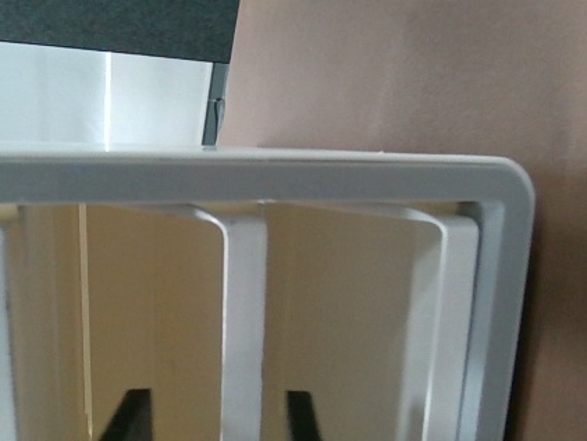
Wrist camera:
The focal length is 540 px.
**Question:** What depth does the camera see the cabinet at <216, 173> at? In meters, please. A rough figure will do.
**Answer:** Around 0.13m.

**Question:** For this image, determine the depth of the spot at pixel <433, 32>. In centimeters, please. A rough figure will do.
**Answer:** 23cm or so.

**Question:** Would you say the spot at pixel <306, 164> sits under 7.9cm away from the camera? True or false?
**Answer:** false

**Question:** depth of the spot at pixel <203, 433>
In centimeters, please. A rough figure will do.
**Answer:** It's roughly 20cm from the lens.

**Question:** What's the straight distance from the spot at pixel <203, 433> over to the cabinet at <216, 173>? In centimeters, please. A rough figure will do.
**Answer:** Around 12cm.

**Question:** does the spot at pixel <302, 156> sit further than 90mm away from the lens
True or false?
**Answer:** true

